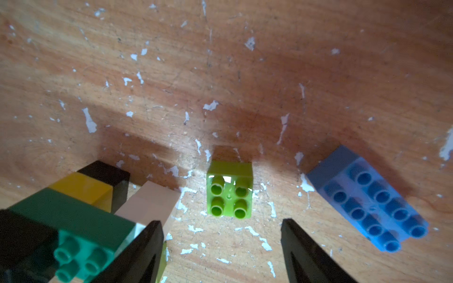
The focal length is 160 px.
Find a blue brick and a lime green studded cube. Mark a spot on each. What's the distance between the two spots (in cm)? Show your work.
Blue brick: at (345, 179), depth ≈ 9.8 cm
Lime green studded cube: at (228, 176), depth ≈ 10.6 cm
Difference across the image ≈ 7.2 cm
Depth difference = 10.6 − 9.8 = 0.8 cm
Straight-line distance = √(difference across the image² + depth difference²) = √(7.2² + 0.8²) = 7.2 cm
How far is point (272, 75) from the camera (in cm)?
10.4
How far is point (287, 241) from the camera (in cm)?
9.4
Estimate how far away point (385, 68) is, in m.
0.095
